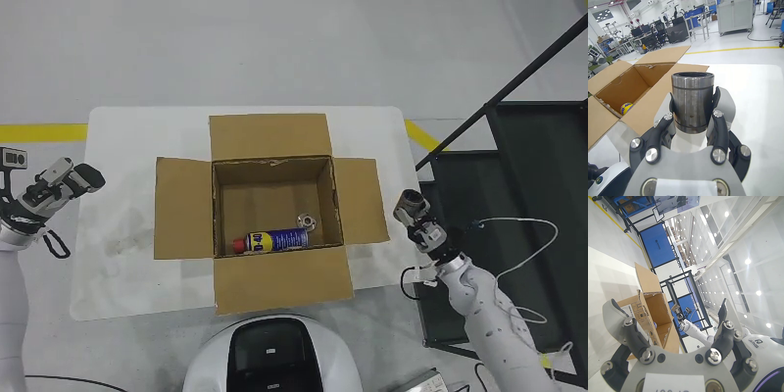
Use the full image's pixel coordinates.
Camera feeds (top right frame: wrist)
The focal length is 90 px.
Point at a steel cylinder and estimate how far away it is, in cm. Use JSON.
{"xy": [692, 99], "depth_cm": 9.6}
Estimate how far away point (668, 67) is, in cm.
34.4
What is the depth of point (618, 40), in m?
4.97
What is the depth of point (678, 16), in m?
3.67
